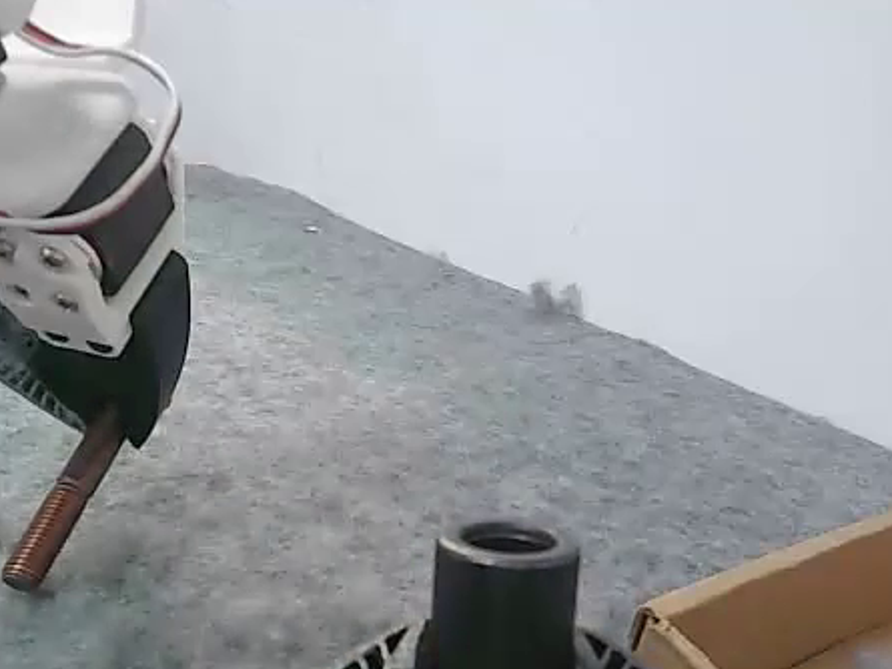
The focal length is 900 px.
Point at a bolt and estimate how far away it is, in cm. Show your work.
Location: (47, 533)
Opposite edges: (15, 587), (117, 417)
Span in pixels = sqrt((117 - 15)**2 + (587 - 417)**2) = 198 px
Physical span ~ 4.8 cm
Distance from the camera = focal length * physical span / span in pixels = 900 * 4.8 / 198 = 21.8 cm
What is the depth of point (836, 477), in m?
0.390
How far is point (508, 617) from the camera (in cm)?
11.0
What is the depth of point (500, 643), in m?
0.111
